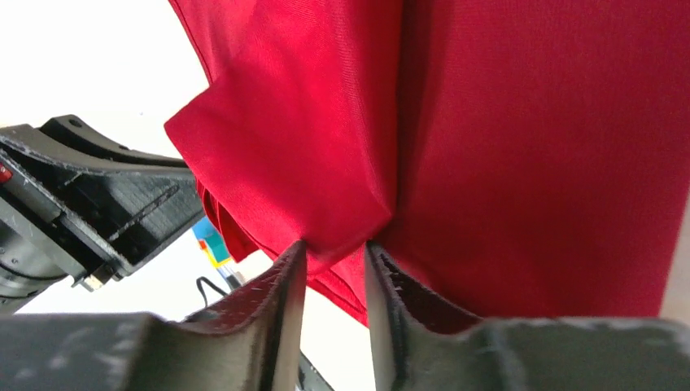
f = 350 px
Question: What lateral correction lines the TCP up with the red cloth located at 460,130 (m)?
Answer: 0.034 m right

